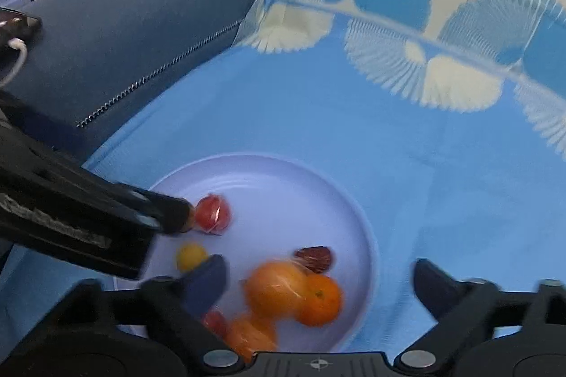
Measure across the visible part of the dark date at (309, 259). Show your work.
Actual size: about 2.9 cm
Edge pixels: (295, 259), (334, 259)
Size in pixels = 334 - 295 = 39 px
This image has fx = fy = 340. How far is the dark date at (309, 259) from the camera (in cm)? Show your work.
Depth = focal length * actual size / size in pixels = 340 * 2.9 / 39 = 25.3 cm
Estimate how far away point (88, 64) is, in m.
0.266
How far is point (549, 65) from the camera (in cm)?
44.8
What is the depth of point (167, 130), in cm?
34.5
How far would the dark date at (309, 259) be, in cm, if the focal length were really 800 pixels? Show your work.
Depth = focal length * actual size / size in pixels = 800 * 2.9 / 39 = 59.5 cm
